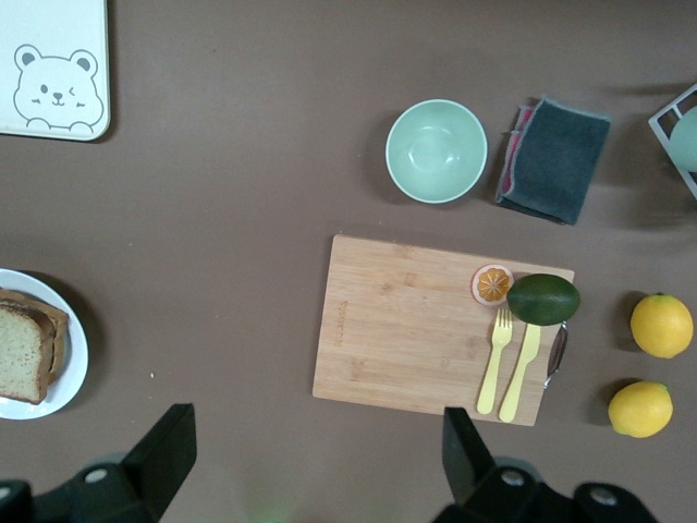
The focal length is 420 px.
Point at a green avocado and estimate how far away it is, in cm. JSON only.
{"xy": [540, 299], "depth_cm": 51.2}
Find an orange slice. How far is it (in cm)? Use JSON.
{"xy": [492, 282], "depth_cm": 56.3}
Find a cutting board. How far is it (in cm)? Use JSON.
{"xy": [405, 331], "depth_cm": 58.3}
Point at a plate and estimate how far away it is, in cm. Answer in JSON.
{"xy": [63, 389], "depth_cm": 59.7}
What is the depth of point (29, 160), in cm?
56.0
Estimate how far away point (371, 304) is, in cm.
57.6
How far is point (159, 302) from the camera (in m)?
0.60
